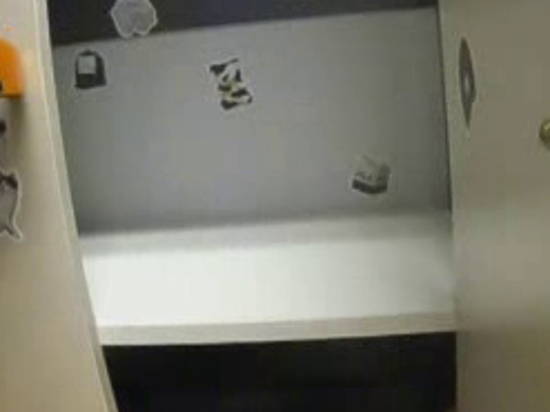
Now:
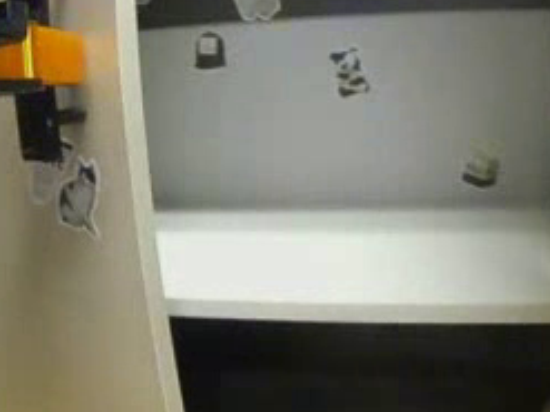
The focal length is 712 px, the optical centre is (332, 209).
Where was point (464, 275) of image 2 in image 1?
[355, 286]
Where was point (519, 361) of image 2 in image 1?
[415, 373]
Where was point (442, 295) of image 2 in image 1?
[333, 308]
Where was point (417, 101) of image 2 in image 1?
[301, 109]
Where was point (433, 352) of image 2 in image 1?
[336, 364]
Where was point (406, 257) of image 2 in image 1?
[297, 271]
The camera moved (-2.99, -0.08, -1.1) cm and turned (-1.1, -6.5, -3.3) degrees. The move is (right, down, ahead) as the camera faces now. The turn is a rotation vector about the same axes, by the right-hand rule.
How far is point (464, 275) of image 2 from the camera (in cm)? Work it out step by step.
Match in image 1: (355, 286)
Lens distortion: too large to triangulate
Depth: about 48.3 cm
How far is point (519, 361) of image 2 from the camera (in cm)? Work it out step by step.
Match in image 1: (415, 373)
Lens distortion: too large to triangulate
Depth: about 70.0 cm
